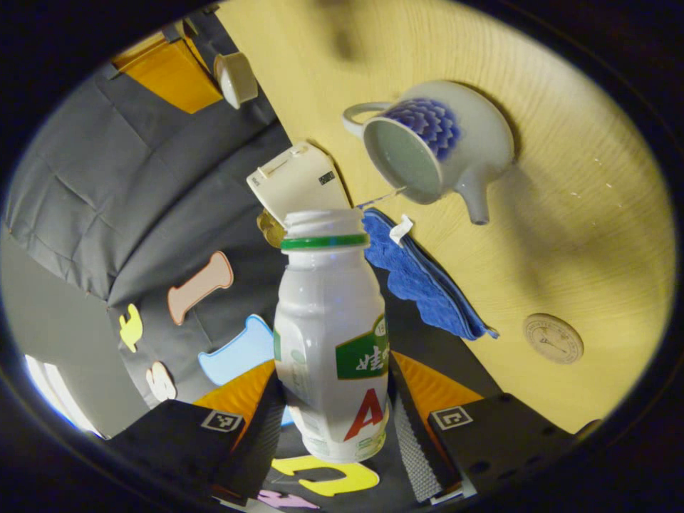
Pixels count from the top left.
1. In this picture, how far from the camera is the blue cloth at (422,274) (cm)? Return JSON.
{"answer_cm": 35.7}
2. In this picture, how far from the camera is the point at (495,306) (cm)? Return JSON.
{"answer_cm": 27.0}
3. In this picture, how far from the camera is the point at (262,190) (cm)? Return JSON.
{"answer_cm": 40.6}
